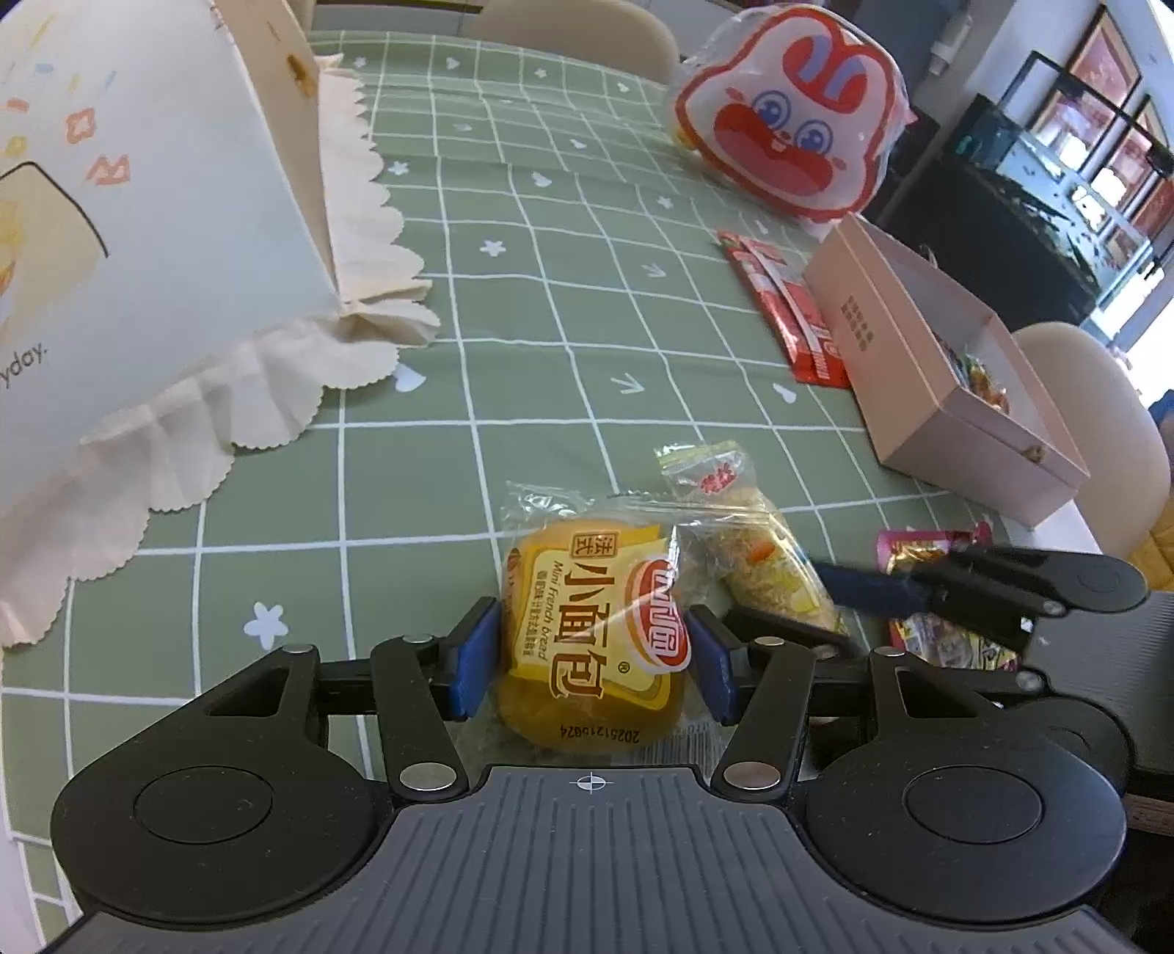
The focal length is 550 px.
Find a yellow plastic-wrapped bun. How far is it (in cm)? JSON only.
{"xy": [593, 641], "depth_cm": 11.9}
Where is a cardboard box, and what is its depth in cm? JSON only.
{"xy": [882, 299], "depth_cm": 29.5}
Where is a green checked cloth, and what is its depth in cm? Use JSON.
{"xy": [601, 332], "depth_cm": 26.1}
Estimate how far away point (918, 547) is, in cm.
22.5
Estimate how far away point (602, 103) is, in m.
0.50
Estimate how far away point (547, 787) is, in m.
0.06
